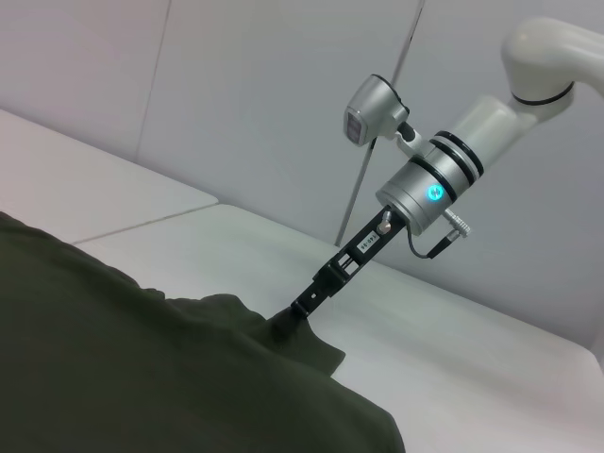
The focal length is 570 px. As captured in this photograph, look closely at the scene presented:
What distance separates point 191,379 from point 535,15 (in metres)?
0.602

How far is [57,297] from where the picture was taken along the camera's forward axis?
1.548 ft

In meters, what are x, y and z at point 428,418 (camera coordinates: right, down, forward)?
(0.110, 0.156, 0.478)

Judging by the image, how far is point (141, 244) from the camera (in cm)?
63.9

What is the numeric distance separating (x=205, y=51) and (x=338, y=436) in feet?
2.111

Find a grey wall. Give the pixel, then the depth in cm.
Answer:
(235, 94), 86.4 cm

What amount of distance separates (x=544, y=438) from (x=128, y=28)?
79.0 centimetres

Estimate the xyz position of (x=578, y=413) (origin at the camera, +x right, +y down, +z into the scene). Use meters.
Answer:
(0.278, 0.181, 0.569)

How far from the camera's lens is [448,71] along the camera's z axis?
756 mm

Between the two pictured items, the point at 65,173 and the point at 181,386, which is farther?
the point at 65,173

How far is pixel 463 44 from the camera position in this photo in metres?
0.743

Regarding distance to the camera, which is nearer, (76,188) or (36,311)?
(36,311)

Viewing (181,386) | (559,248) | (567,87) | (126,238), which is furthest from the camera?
(559,248)

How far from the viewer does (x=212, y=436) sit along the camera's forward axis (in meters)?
0.370

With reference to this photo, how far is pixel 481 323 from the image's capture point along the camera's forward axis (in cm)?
73.8

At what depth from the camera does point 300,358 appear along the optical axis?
0.493 m

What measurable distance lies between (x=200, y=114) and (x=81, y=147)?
0.680 ft

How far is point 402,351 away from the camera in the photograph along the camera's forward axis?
58.5 cm
